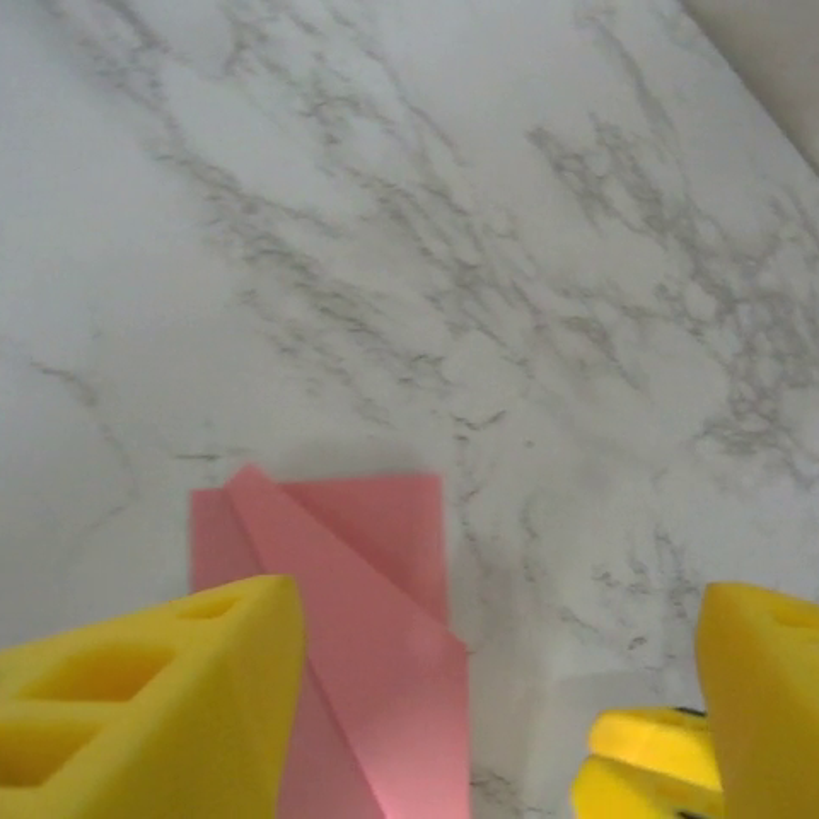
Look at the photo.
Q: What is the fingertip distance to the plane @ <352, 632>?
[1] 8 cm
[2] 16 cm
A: [2] 16 cm
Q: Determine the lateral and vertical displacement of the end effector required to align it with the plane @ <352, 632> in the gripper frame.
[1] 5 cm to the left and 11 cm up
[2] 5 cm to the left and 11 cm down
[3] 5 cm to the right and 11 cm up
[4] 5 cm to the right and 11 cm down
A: [2] 5 cm to the left and 11 cm down
